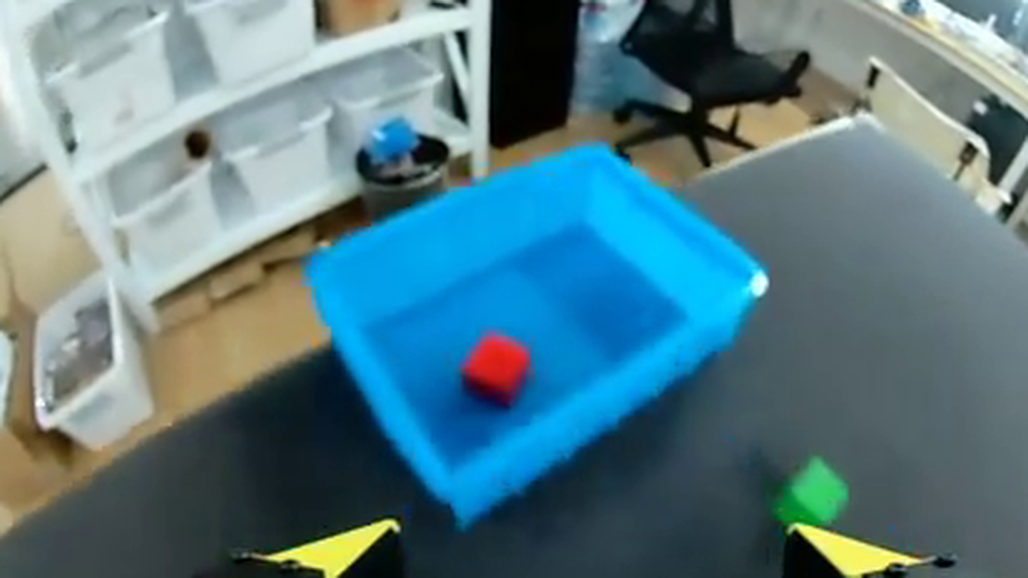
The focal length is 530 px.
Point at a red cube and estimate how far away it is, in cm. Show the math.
Pixel: (496, 369)
Edge pixels: (482, 397), (511, 339)
Size in pixels = sqrt((511 - 482)**2 + (397 - 339)**2) = 65 px
Real size ~ 3.7 cm
Depth = focal length * real size / size in pixels = 530 * 3.7 / 65 = 30.2 cm
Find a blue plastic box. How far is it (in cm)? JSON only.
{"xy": [566, 252], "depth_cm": 39.5}
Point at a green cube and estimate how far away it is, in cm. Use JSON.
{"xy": [815, 494], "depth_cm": 27.0}
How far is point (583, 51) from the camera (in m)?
1.671
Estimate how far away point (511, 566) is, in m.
0.255
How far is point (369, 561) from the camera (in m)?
0.089
